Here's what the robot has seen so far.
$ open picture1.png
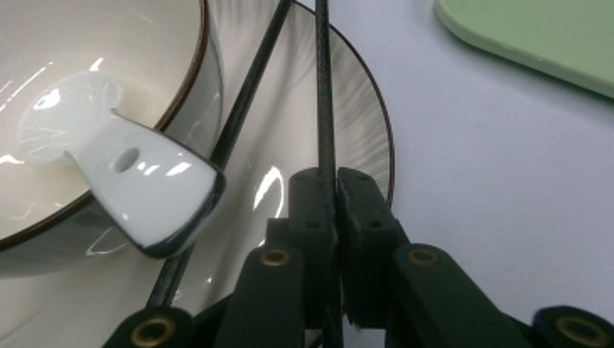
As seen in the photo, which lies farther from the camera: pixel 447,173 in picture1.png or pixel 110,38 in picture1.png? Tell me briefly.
Pixel 447,173 in picture1.png sits farther back.
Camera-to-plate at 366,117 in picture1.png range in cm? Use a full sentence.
The camera is 13.7 cm from the plate at 366,117 in picture1.png.
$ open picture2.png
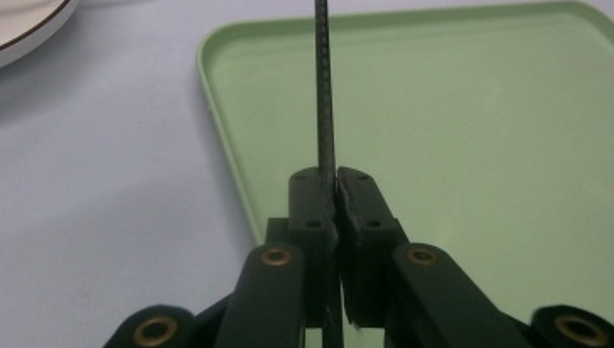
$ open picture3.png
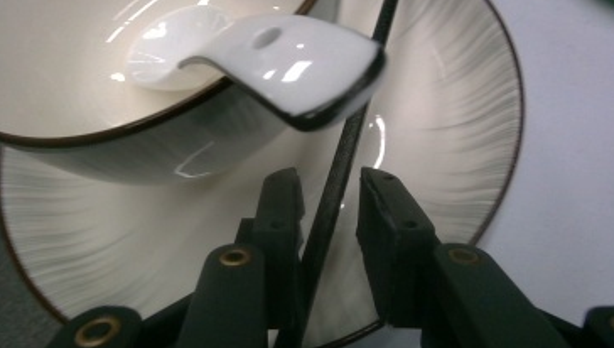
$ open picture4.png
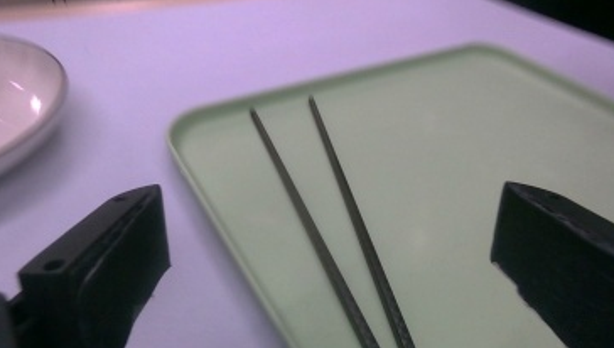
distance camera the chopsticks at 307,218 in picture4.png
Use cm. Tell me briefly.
The chopsticks at 307,218 in picture4.png sits about 20.9 cm away.
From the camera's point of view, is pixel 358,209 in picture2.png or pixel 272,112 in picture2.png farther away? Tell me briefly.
Pixel 272,112 in picture2.png, it's more distant.
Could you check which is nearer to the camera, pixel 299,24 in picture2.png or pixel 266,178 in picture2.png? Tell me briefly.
Pixel 266,178 in picture2.png is nearer the lens.
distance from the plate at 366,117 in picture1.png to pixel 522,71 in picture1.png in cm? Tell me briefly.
They're about 9.3 cm apart.
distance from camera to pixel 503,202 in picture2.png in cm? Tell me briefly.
Close to 21.9 cm.
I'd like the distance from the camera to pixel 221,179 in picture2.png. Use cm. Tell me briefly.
Depth: 18.2 cm.
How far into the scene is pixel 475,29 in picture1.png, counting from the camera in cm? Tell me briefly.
17.4 cm.
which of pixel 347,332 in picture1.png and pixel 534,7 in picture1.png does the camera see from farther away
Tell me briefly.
Farther: pixel 534,7 in picture1.png
